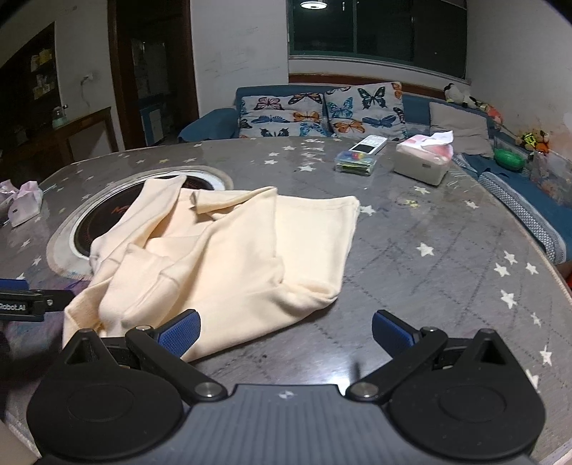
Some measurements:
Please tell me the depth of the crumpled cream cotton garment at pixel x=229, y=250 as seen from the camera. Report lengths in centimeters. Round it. I'd estimate 23 centimeters.
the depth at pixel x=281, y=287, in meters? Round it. The camera is 0.20 meters from pixel x=281, y=287.
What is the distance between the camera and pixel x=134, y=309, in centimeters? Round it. The camera is 15 centimeters from pixel x=134, y=309.
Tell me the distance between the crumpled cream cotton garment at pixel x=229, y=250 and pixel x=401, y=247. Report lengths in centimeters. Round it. Approximately 18 centimeters.
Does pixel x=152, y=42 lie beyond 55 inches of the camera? yes
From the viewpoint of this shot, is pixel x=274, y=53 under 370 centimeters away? yes
